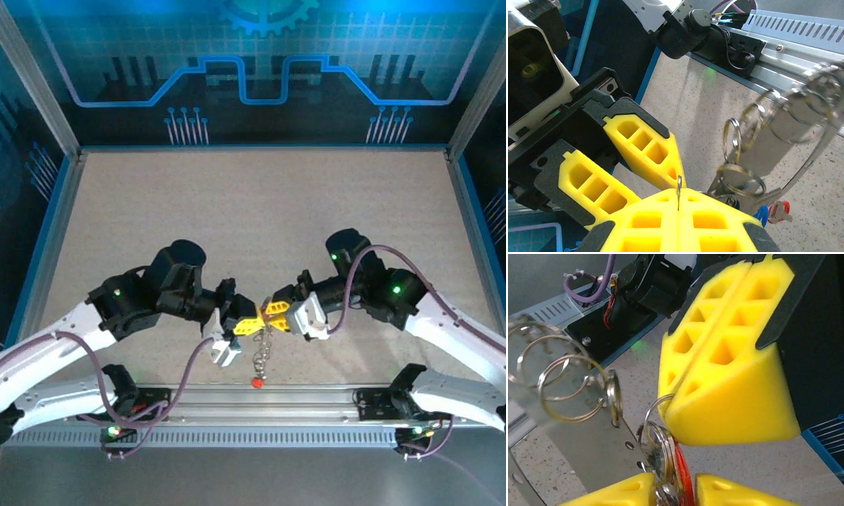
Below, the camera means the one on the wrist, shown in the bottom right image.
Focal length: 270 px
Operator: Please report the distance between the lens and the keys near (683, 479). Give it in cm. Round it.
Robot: 9cm
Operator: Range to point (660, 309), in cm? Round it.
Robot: 38cm
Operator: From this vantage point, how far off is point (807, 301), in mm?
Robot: 71mm
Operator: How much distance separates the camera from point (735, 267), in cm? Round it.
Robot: 10cm
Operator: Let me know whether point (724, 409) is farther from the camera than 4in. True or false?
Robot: false
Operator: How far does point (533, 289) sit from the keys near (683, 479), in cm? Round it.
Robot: 40cm
